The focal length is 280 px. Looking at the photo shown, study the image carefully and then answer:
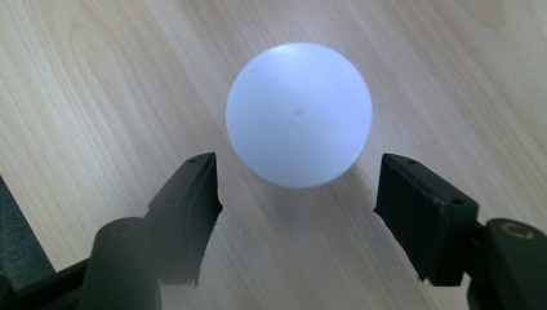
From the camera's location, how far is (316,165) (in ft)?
0.256

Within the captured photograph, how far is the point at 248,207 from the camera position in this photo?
0.444 ft

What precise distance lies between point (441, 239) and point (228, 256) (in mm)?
98

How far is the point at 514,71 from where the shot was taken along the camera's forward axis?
0.411 feet

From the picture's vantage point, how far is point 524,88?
0.412ft

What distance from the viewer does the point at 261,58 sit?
0.078m

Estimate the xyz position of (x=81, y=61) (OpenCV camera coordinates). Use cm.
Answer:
(-9.4, -4.6, 13.7)

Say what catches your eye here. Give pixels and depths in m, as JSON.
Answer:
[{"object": "round white cap", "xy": [297, 115], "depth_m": 0.078}]

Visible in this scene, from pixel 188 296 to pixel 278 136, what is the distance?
0.105 metres

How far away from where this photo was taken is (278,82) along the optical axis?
0.078 m

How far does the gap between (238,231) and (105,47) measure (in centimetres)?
11.1

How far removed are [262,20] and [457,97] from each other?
0.097 metres

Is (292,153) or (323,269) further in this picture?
(323,269)

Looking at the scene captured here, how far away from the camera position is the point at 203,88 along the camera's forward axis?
134mm

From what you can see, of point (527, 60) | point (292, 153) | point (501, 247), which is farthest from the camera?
point (527, 60)

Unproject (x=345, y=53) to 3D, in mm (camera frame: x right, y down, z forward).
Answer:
(33, -47, 130)

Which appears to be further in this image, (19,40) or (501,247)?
(19,40)

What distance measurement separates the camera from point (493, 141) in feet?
0.418
